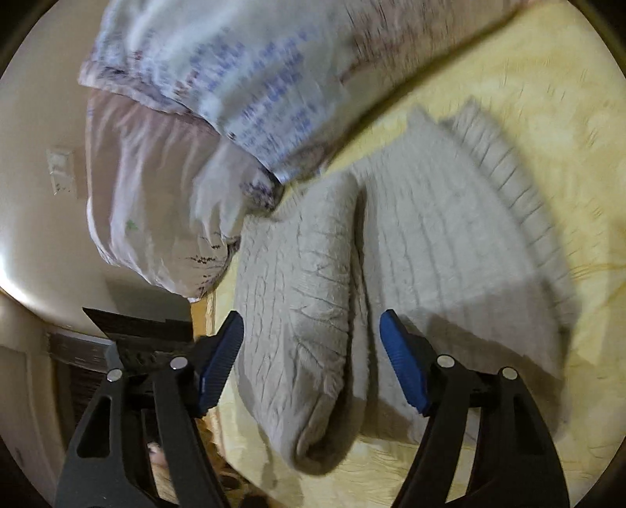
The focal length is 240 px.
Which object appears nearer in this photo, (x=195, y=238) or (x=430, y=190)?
(x=430, y=190)

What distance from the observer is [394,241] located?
0.157 meters

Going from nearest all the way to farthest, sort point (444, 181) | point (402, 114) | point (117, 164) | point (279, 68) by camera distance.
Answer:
point (444, 181) → point (279, 68) → point (402, 114) → point (117, 164)

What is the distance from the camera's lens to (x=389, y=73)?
15.2 cm

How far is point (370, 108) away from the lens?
0.198m

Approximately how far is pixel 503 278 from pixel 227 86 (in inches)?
9.88

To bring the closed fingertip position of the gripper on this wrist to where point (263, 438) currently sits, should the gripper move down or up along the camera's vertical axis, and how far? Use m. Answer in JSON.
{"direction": "down", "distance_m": 0.202}

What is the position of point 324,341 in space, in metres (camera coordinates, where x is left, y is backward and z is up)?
(-0.007, -0.129, -0.049)

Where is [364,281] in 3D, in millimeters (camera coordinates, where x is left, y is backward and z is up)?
(-37, -170, -19)

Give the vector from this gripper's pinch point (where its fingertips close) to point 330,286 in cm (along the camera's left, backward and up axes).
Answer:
(-1.0, -1.5, 1.8)

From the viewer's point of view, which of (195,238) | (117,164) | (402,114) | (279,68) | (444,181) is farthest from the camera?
(195,238)

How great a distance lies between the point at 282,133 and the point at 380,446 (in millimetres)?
282

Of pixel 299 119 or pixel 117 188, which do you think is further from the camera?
pixel 117 188

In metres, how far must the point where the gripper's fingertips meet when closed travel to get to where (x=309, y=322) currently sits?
0.008

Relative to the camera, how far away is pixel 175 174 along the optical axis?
0.906 feet

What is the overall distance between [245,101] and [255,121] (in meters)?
0.025

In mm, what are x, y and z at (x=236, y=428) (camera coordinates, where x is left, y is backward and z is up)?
(126, -307, -287)

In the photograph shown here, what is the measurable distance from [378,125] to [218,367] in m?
0.227

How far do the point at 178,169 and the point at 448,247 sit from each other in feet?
1.049

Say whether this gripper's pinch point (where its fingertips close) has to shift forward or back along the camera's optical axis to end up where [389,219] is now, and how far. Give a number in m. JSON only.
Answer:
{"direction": "forward", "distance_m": 0.035}

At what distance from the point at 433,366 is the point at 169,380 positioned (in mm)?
92

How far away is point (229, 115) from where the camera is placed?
200 millimetres

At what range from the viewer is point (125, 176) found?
251mm

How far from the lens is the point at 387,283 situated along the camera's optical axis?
0.154m

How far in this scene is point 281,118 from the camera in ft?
0.648

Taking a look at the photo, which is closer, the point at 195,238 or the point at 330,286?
the point at 330,286

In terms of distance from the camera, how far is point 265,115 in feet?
0.643
